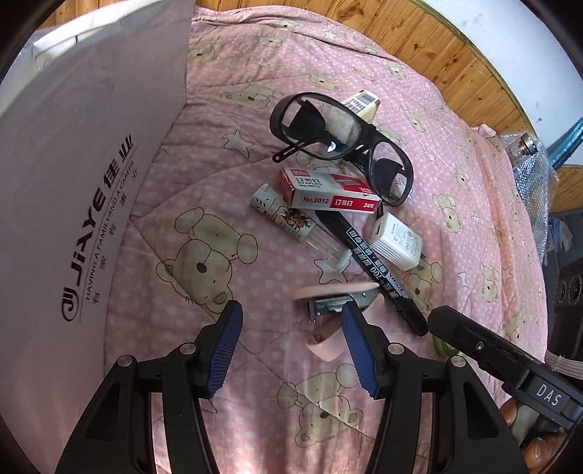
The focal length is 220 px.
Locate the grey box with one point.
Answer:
[80, 190]

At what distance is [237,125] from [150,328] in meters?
0.175

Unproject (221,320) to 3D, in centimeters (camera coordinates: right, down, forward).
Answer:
(-3.3, 3.4, 9.7)

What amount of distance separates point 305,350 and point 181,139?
188 mm

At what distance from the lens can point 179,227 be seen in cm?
13.1

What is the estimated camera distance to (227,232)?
14.2 cm

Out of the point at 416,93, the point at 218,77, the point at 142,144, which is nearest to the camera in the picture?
the point at 142,144

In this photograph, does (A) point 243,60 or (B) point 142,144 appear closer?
(B) point 142,144

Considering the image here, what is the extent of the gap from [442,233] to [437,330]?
0.151 meters

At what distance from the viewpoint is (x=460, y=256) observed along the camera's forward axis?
0.213m

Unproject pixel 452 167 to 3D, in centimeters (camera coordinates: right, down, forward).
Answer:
(27.5, -13.6, 29.0)

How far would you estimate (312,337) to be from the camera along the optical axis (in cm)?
13.7

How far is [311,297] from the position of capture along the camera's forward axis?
5.63 inches

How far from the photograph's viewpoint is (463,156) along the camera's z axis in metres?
0.332

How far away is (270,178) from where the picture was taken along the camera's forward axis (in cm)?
16.8

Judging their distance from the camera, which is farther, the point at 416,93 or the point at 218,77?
the point at 416,93

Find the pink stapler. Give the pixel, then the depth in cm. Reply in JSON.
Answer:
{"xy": [335, 292], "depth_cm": 14.8}

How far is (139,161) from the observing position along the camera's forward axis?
0.121m

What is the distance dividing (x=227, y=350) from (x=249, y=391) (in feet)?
0.156
